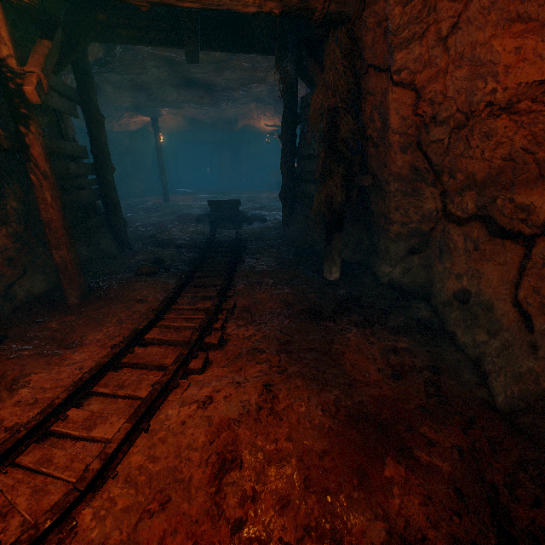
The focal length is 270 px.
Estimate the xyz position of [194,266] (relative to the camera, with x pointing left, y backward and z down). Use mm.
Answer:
(1475, -5160, -105)

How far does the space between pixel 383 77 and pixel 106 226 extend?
594 centimetres

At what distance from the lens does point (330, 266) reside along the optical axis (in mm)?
4895

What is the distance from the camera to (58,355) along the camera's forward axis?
9.77 feet

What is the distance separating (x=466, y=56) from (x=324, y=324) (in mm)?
3171

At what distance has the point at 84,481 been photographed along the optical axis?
1.62 m

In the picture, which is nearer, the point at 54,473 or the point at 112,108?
the point at 54,473

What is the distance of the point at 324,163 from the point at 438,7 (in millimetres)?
2103

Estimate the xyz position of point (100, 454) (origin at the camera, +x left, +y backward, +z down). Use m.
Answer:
(1.12, -1.78, 1.18)

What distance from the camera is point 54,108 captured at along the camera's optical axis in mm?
4328

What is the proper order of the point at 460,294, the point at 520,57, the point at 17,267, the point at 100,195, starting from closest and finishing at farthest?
the point at 520,57, the point at 460,294, the point at 17,267, the point at 100,195

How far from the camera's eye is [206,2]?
3139mm

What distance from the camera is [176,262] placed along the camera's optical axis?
19.9ft

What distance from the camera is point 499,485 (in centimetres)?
167

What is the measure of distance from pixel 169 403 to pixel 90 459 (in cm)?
60

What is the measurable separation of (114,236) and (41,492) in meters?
5.58

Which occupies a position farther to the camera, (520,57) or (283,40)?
(283,40)

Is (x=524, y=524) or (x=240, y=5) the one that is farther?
(x=240, y=5)

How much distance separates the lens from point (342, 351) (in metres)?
3.10

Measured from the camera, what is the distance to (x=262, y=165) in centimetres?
2852

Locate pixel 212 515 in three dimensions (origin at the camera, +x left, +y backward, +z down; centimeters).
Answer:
(35, -157, 140)

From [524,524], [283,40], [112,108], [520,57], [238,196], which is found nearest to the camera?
[524,524]

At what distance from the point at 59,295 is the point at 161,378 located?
3324 mm
